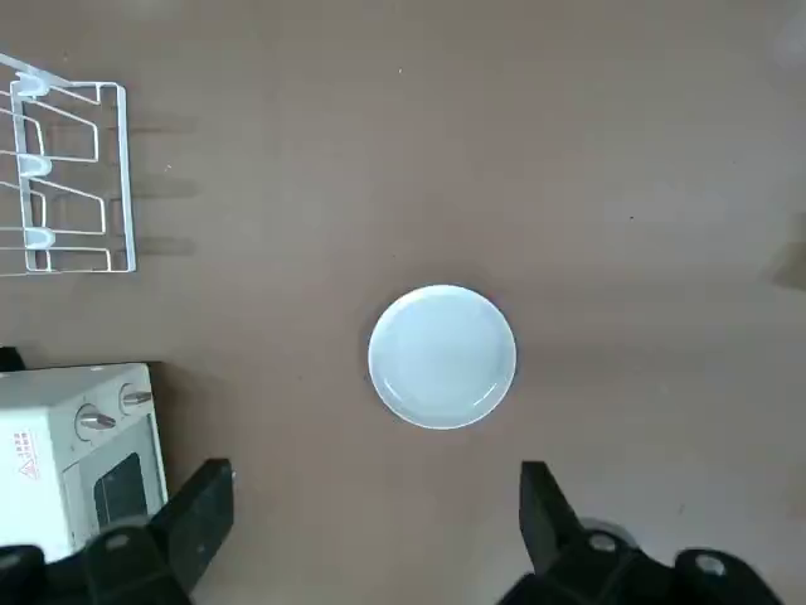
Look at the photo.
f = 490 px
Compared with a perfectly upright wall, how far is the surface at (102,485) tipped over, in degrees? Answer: approximately 2°
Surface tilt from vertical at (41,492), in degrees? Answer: approximately 87°
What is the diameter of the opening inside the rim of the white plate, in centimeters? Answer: approximately 16.8 cm
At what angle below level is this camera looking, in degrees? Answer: approximately 83°
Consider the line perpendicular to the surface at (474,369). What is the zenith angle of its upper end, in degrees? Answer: approximately 2°
